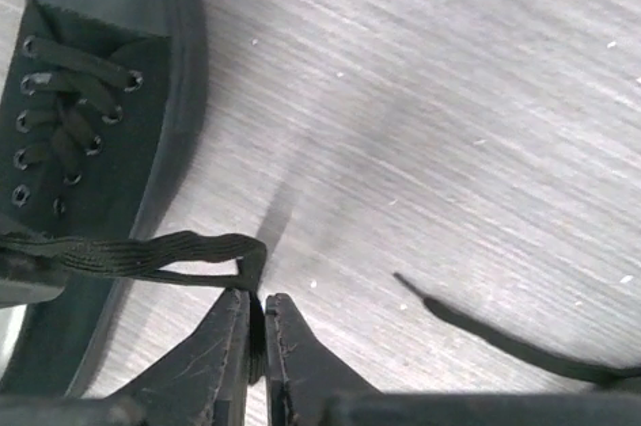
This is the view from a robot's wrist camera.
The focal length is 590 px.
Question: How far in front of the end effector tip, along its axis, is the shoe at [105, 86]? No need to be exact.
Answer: 0.13 m in the pointing direction.

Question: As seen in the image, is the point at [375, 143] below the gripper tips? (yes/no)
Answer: No.

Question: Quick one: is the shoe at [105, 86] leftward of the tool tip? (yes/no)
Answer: yes

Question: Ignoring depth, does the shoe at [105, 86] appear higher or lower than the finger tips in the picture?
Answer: In the picture, the shoe at [105, 86] appears higher than the finger tips.

